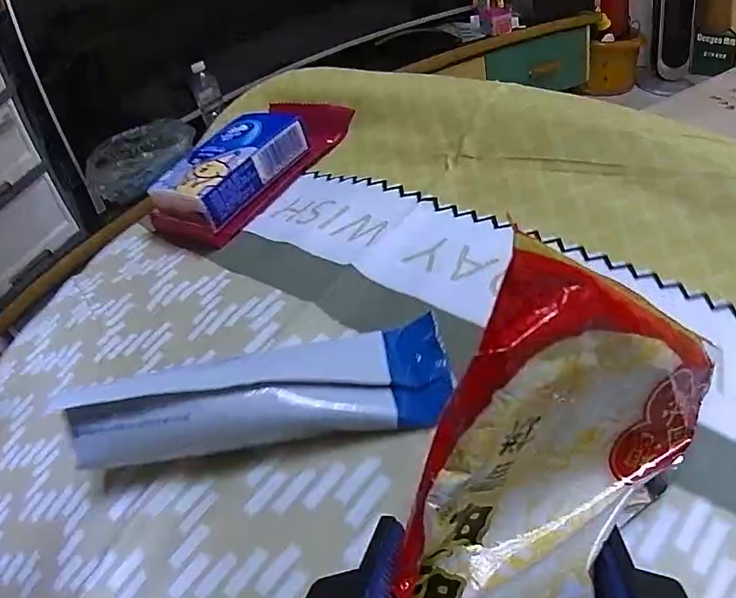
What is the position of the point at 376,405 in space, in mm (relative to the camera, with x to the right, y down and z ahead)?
(2, 31, 155)

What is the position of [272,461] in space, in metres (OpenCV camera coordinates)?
(-0.031, 0.049, 0.162)

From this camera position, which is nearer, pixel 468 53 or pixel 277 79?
pixel 277 79

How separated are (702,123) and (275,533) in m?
1.616

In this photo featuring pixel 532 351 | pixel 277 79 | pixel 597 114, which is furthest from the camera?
pixel 277 79

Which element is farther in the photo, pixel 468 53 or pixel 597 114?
pixel 468 53

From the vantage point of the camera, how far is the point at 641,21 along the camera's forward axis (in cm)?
183.7

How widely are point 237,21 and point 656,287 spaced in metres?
1.536

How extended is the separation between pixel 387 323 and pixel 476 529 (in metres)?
0.102

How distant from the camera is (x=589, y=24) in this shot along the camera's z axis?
1.717m

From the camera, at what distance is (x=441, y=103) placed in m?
0.279

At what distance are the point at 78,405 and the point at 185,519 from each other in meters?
0.050

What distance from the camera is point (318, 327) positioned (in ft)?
0.653

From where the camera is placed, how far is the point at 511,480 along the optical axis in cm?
9.6

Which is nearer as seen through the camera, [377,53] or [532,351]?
[532,351]

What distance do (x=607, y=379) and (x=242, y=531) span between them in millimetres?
113

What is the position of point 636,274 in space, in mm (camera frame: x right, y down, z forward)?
(95, -12, 176)

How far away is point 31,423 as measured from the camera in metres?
0.216

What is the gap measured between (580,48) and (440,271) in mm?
1938

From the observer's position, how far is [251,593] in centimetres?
13.2

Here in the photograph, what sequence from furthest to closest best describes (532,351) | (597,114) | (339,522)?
(597,114), (339,522), (532,351)

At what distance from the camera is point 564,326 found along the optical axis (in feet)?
0.309

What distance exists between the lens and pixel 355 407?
154mm
